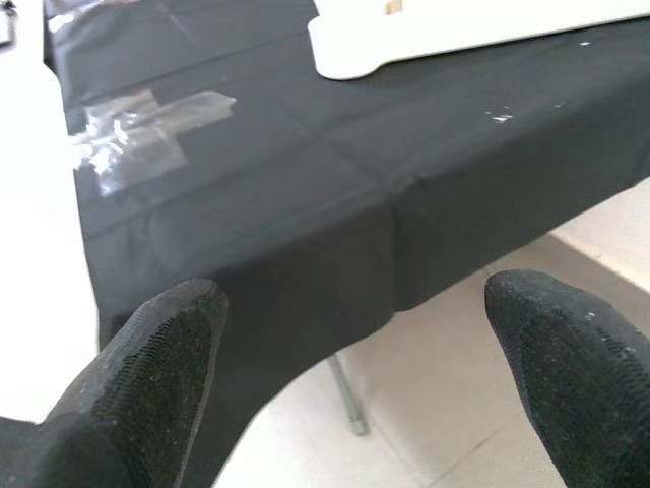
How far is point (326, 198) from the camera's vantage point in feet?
0.824

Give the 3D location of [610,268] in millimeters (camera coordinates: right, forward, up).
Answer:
(718, 1058, -67)

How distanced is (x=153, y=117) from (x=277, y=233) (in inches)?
7.62

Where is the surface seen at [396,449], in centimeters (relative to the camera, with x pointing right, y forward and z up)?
(13.2, 81.5, -40.7)

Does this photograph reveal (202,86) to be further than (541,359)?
Yes

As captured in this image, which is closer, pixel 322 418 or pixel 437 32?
pixel 437 32

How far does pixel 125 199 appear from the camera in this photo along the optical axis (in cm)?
27.3

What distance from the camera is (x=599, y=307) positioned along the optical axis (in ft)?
0.242

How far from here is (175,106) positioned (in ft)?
1.171

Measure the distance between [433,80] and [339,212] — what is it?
0.507 feet

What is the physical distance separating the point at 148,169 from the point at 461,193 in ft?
0.712

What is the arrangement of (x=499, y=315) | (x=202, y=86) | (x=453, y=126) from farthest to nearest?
(x=202, y=86)
(x=453, y=126)
(x=499, y=315)

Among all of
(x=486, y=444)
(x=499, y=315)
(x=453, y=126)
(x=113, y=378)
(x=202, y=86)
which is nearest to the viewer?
(x=113, y=378)

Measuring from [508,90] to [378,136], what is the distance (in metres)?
0.107

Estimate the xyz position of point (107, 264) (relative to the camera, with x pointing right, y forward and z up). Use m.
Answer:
(-0.124, 0.231, -0.012)

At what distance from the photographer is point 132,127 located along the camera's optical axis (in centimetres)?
34.3

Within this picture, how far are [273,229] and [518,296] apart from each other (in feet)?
0.549

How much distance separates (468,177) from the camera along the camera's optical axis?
0.267 metres

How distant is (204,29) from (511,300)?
20.03 inches

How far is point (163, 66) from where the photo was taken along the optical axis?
424 mm

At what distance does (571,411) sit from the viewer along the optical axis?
0.071 meters

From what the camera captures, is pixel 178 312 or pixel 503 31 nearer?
pixel 178 312

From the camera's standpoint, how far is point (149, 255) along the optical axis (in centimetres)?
23.2
